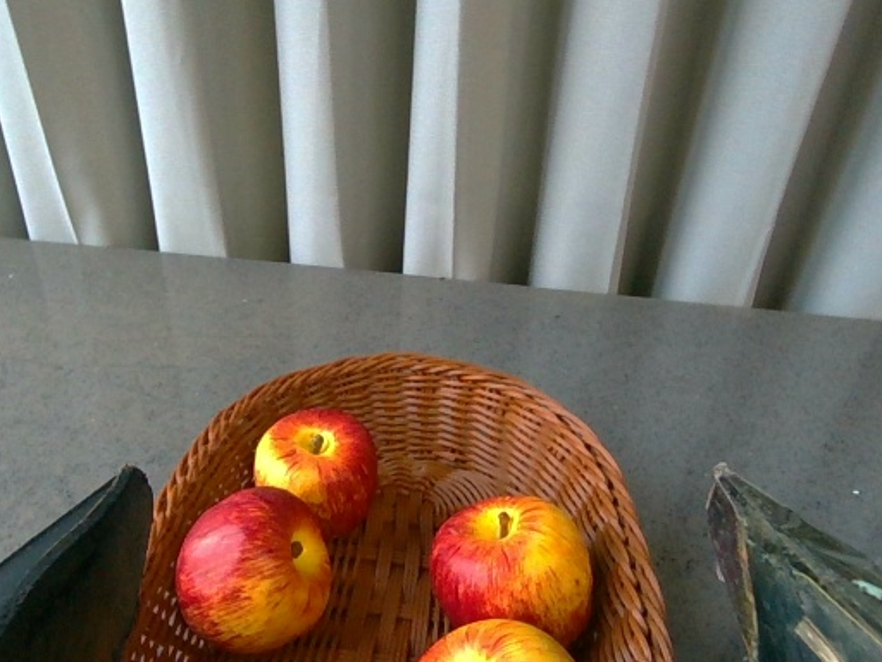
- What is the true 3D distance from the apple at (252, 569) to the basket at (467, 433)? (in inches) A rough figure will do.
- 8 inches
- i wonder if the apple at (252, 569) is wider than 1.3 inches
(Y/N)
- Y
